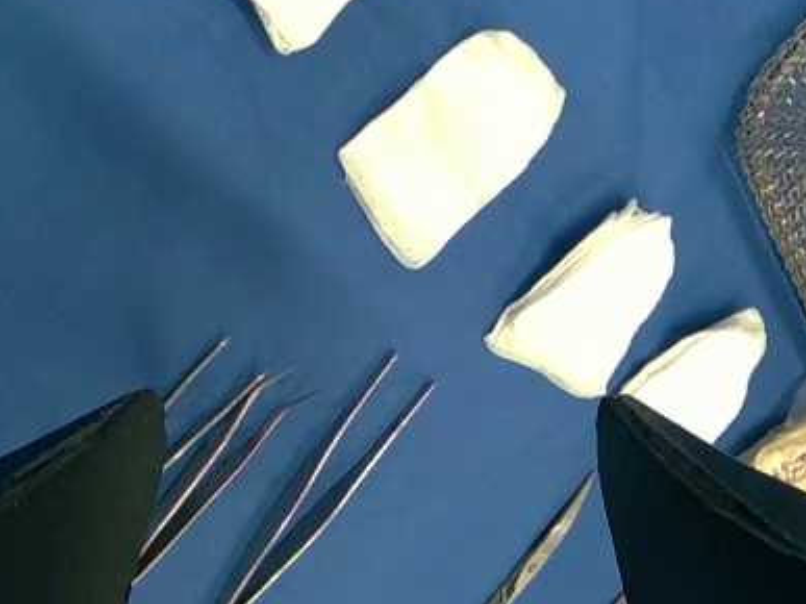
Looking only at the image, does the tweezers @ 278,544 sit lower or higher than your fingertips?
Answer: Lower
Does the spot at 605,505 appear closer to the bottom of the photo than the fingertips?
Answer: Yes
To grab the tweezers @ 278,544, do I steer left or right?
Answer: Left
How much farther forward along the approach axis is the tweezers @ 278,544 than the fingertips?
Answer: 0.033 meters
